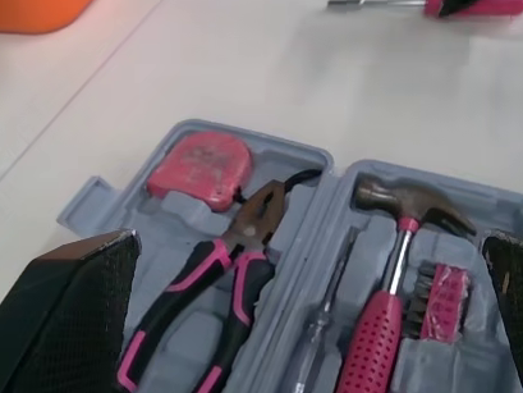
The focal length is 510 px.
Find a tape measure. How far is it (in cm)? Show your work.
Location: (195, 170)
Opposite edges: (164, 158), (247, 178)
Size in the image = √((247 − 164)² + (178 − 158)²) = 85 px
Real size ≈ 5.9 cm
Distance from the camera = focal length × real size / size in the image = 510 × 5.9 / 85 = 35.4 cm
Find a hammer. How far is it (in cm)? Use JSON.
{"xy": [386, 287], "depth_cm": 27.0}
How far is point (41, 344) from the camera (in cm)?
6.1
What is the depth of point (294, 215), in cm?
30.7
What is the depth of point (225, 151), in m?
0.336
